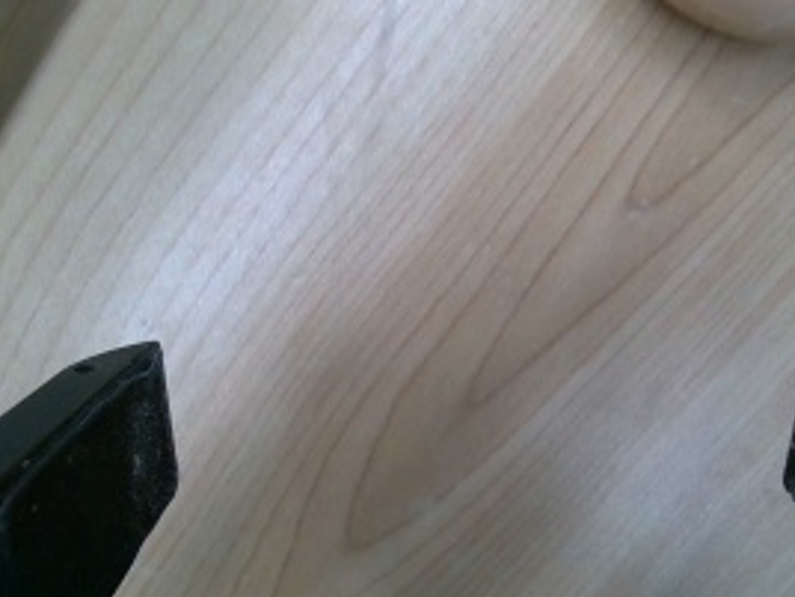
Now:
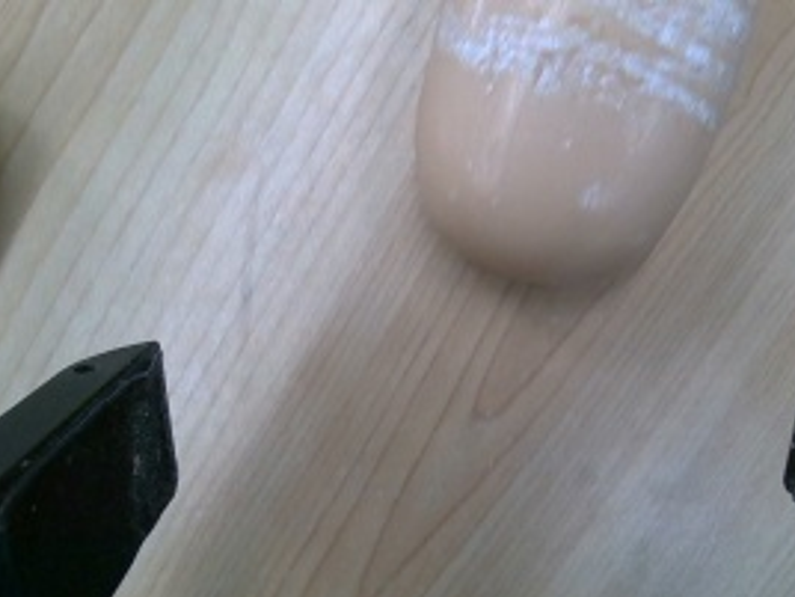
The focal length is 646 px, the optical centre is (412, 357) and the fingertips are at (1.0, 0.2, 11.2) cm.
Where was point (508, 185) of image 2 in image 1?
out of view
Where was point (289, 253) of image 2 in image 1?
out of view
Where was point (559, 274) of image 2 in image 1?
[763, 31]
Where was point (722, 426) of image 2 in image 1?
out of view
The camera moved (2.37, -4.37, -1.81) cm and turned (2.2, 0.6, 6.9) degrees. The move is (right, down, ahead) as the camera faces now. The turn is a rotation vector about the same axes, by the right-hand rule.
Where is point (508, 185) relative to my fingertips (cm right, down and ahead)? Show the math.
In image 1: out of view, so can't triangulate
Depth ≈ 11.7 cm
Right of the camera = (x - centre x) * depth / focal length = (508 - 412) * 11.7 / 646 = 1.7 cm
Down from the camera = (y - centre y) * depth / focal length = (185 - 357) * 11.7 / 646 = -3.1 cm
From the fingertips = (right, down, depth) - fingertips = (1.7, -3.1, 11.7) - (1.0, 0.2, 11.2) = (0.7, -3.3, 0.5) cm
Between the fingers? no
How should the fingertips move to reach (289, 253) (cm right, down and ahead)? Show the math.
In image 1: out of view, so can't triangulate
Depth ≈ 14.3 cm
Right of the camera = (x - centre x) * depth / focal length = (289 - 412) * 14.3 / 646 = -2.7 cm
Down from the camera = (y - centre y) * depth / focal length = (253 - 357) * 14.3 / 646 = -2.3 cm
From the fingertips = (right, down, depth) - fingertips = (-2.7, -2.3, 14.3) - (1.0, 0.2, 11.2) = (-3.7, -2.5, 3.1) cm
Between the fingers? no
